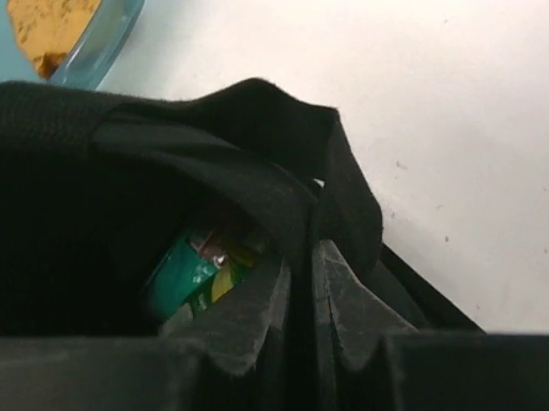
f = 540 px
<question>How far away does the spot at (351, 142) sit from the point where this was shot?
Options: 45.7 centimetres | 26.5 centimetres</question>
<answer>45.7 centimetres</answer>
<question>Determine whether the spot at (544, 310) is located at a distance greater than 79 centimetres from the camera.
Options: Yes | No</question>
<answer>No</answer>
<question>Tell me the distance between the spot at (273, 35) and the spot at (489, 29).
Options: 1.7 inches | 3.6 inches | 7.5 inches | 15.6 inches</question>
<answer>7.5 inches</answer>
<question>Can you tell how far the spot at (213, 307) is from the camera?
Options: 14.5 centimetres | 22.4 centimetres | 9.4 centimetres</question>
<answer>9.4 centimetres</answer>
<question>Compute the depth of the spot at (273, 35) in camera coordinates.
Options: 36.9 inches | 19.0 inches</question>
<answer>19.0 inches</answer>
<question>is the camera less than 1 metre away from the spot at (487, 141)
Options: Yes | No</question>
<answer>Yes</answer>
